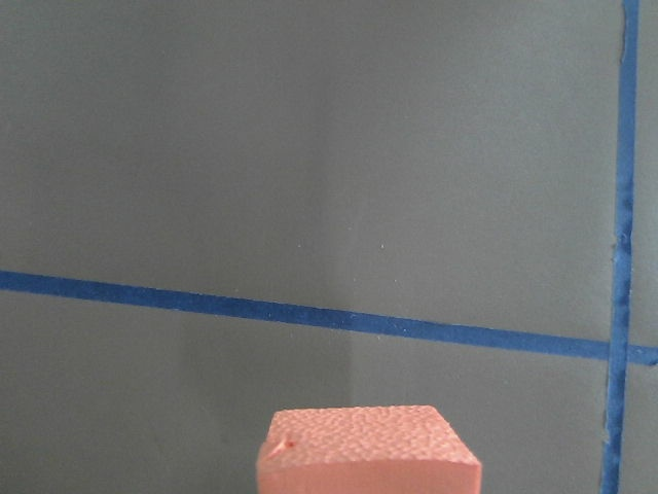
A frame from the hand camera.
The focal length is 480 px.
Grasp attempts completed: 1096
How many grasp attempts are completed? 1096 grasp attempts have been completed.
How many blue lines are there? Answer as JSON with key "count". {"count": 2}
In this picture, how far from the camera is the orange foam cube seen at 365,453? 12.4 centimeters
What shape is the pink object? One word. Cuboid
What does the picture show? A salmon-pink textured block sits at the bottom edge, in front of a grey surface marked with crossing blue lines.
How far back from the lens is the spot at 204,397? 23.9 centimeters
